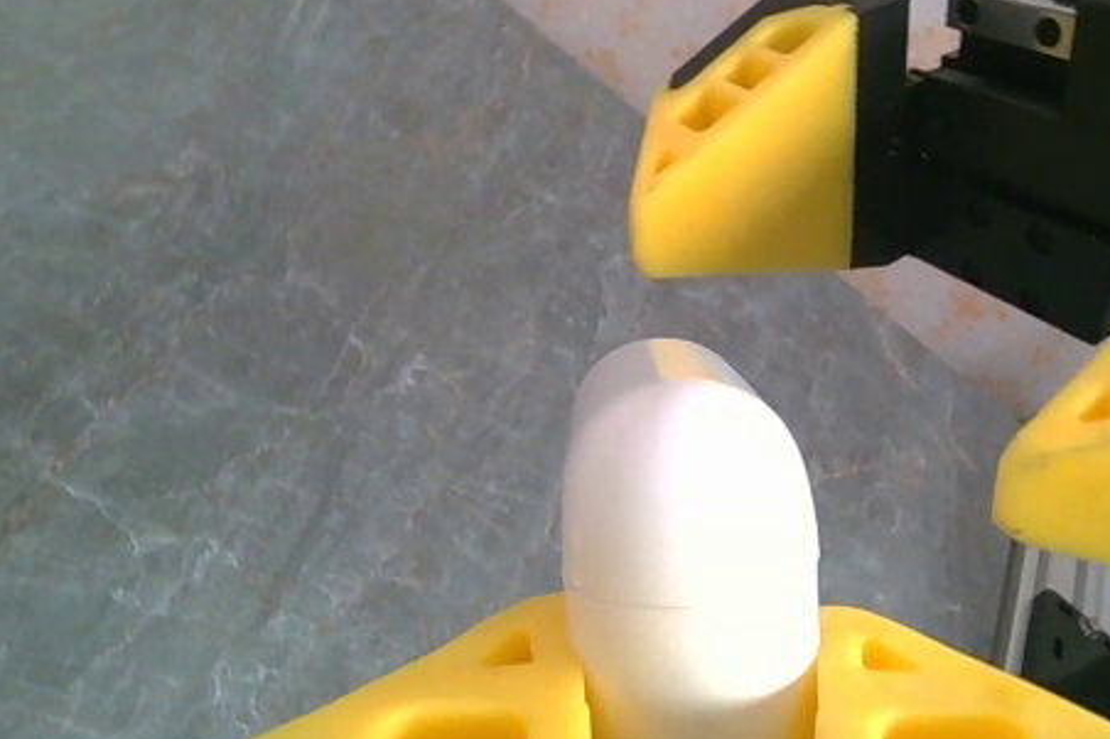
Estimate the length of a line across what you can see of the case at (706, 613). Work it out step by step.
Real size ~ 2.0 cm
Opposite edges: (566, 613), (818, 613)
Apparent size = 818 - 566 = 252 px
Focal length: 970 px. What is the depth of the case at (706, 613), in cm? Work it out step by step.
Distance from the camera = focal length * real size / apparent size = 970 * 2.0 / 252 = 7.7 cm
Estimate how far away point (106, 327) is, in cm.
39.1
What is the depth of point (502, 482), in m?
0.443
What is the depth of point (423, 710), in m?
0.070
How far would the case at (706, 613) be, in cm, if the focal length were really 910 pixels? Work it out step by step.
Distance from the camera = focal length * real size / apparent size = 910 * 2.0 / 252 = 7.2 cm
